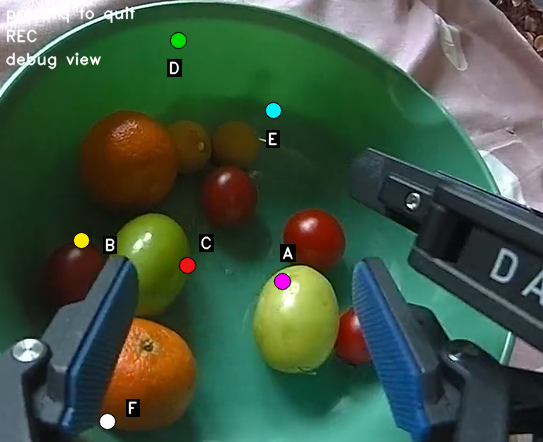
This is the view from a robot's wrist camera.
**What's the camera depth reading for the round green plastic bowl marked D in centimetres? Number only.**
18.4

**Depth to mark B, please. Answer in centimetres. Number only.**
17.5

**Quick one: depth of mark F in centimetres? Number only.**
12.9

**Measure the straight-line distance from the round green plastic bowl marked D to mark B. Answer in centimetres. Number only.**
10.0

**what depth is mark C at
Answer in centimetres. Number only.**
17.0

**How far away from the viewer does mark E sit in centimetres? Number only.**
22.8

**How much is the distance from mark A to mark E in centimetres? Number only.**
10.1

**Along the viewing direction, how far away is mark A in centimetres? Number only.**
17.2

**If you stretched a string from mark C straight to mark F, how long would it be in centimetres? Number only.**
6.9

